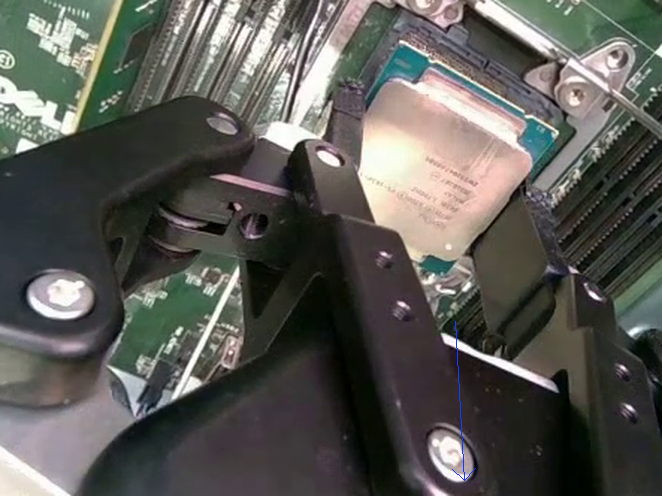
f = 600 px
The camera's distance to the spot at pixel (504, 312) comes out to 133 millimetres.
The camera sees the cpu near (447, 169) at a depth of 142 millimetres.
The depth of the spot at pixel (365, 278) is 80 millimetres.
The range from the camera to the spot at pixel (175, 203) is 100 millimetres.
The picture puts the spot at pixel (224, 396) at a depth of 65 millimetres.
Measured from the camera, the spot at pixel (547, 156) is 160 millimetres away.
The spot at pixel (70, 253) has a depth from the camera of 69 millimetres.
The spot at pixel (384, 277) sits 82 millimetres from the camera.
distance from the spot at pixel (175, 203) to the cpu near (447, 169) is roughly 69 millimetres
